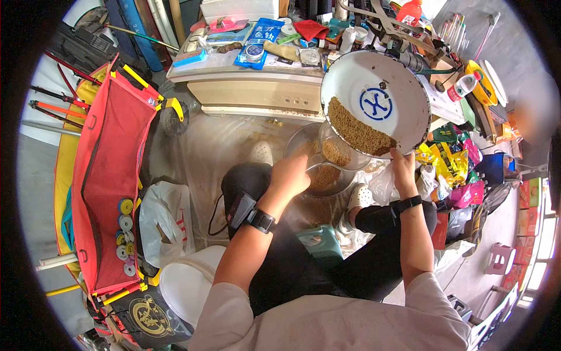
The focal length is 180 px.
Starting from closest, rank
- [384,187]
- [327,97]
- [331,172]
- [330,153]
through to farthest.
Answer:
[384,187], [327,97], [330,153], [331,172]

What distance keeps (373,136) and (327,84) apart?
0.176 metres

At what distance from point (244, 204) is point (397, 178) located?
0.338 metres

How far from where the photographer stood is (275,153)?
0.913 m

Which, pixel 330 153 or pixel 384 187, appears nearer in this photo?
pixel 384 187

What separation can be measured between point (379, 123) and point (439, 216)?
789mm

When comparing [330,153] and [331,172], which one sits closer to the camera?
[330,153]

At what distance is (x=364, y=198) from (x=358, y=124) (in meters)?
0.483

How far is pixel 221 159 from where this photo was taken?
888 millimetres

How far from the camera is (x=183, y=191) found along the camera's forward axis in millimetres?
802

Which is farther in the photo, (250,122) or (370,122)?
(250,122)

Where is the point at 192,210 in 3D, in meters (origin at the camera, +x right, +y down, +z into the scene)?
(-0.517, 0.206, 0.830)

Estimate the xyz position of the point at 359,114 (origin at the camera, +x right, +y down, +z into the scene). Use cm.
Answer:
(17.6, -14.7, 41.7)

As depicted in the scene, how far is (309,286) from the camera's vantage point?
0.383m

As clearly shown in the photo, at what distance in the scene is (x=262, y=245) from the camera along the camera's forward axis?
0.332m

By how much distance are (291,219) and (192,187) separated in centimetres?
55.2

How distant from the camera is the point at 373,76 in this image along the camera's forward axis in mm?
326

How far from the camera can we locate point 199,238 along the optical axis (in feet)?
2.638

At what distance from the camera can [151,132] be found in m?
0.901

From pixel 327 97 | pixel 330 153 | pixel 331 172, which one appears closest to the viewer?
pixel 327 97

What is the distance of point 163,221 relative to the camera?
64.4 cm

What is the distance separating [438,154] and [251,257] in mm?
1132

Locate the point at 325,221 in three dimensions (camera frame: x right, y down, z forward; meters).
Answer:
(0.171, 0.247, 0.853)
